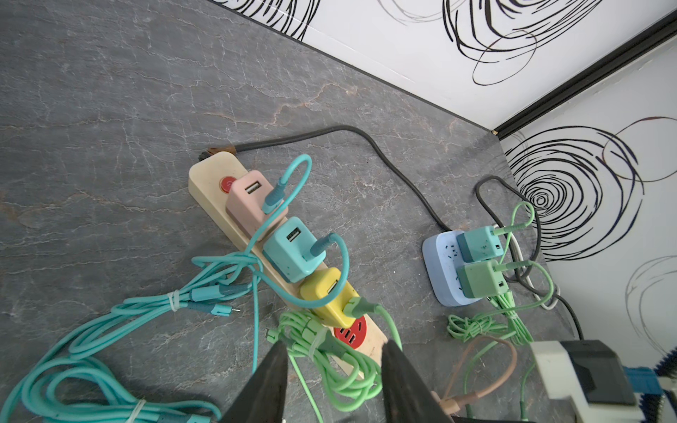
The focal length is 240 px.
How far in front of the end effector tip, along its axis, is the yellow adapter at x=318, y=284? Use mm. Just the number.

72

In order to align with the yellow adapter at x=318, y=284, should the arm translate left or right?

left

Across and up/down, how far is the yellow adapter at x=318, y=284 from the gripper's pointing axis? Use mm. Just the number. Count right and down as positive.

[-13, 34]

